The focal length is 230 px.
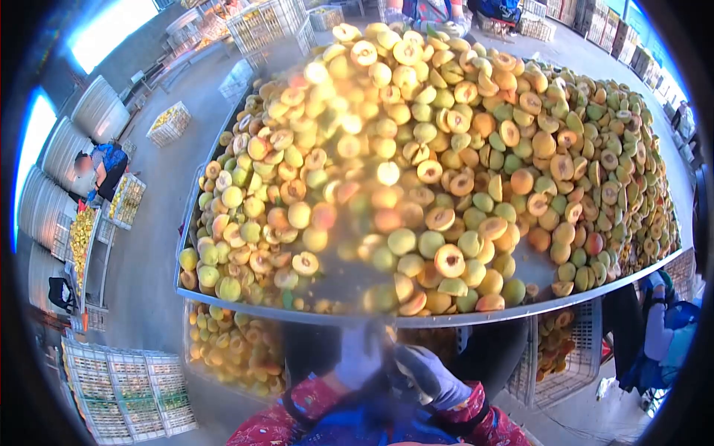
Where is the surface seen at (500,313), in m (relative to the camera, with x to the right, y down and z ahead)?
(0.278, 0.181, 0.376)

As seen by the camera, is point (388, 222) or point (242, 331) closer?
point (388, 222)

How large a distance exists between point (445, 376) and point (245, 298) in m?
0.497

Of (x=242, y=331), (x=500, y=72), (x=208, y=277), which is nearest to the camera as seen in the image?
(x=500, y=72)

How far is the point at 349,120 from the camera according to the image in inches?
21.19

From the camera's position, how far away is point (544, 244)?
0.436m

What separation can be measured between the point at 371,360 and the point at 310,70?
60.3cm

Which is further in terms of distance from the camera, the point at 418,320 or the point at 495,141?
the point at 495,141

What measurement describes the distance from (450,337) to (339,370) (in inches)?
15.96

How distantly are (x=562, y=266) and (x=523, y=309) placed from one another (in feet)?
0.663

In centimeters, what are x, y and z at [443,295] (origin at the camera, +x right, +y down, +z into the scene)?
(16.5, 14.6, 43.6)

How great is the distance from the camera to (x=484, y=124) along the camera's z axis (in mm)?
483

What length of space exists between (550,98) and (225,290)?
960 mm

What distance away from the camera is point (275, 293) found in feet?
1.686

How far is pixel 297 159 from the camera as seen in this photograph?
55.8 centimetres

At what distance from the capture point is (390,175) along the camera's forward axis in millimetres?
531

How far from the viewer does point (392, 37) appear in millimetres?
405

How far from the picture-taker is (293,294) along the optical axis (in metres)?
0.522

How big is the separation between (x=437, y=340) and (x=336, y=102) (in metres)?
0.700

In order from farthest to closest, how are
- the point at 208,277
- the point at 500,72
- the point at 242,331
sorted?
the point at 242,331 → the point at 208,277 → the point at 500,72

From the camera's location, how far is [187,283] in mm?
543

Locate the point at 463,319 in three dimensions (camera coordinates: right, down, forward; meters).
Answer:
(0.195, 0.184, 0.387)

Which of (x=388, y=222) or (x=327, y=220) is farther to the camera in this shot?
(x=327, y=220)
